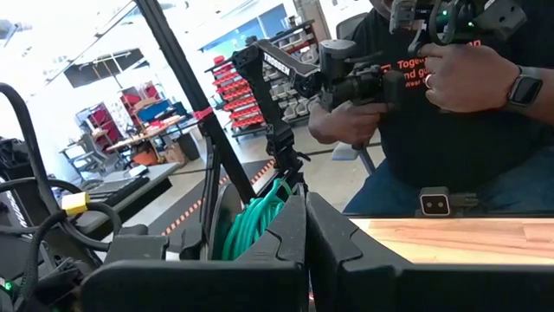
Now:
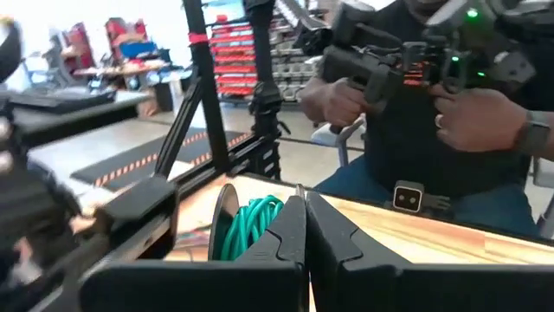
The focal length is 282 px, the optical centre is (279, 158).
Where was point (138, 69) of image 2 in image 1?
[159, 129]
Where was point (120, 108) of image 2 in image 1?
[156, 185]
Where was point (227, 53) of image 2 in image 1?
[233, 89]
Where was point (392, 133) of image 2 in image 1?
[405, 136]
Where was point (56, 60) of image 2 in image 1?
[90, 144]
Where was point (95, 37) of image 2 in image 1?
[116, 111]
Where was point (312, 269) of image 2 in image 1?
on the gripper
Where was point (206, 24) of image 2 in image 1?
[207, 98]
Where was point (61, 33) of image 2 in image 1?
[87, 117]
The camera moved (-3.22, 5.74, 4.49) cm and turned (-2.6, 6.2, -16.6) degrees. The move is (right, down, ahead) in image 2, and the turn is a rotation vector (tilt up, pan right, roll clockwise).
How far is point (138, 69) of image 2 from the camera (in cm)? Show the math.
In image 1: (159, 129)
Lens distortion: small
Corrected for the turn = (159, 129) rotated by (2.6, -6.2, 16.6) degrees = (137, 75)
Shift in y = 75 - 69 = 6 px, too small to triangulate
Depth by eye ≈ 373.0 cm
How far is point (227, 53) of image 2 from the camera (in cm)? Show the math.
In image 1: (233, 89)
Lens distortion: small
Corrected for the turn = (233, 89) rotated by (2.6, -6.2, 16.6) degrees = (225, 59)
Shift in y = 59 - 53 = 6 px, too small to triangulate
Depth by eye ≈ 354.0 cm
